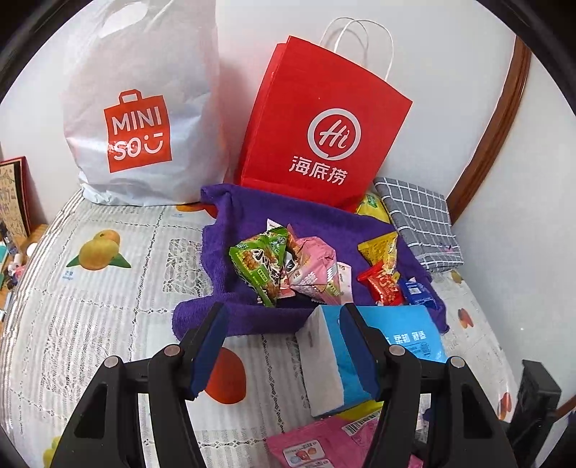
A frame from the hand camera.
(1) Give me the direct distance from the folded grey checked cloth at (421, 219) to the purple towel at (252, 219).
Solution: 428 mm
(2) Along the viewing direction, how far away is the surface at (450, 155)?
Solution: 480 mm
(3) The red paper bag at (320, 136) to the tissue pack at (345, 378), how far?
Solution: 299 mm
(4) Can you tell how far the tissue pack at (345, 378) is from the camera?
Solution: 135 mm
